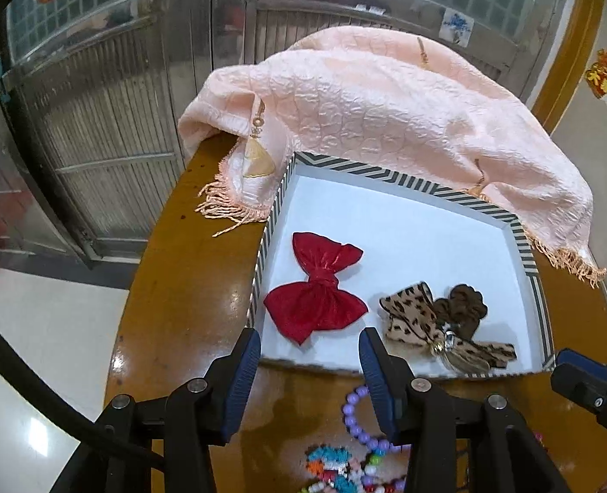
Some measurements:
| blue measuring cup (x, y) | no blue measuring cup in view |
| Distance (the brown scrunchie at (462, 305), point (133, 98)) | 33 inches |
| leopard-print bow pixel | (415, 318) |
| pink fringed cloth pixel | (376, 105) |
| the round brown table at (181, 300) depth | 9 inches |
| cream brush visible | no |
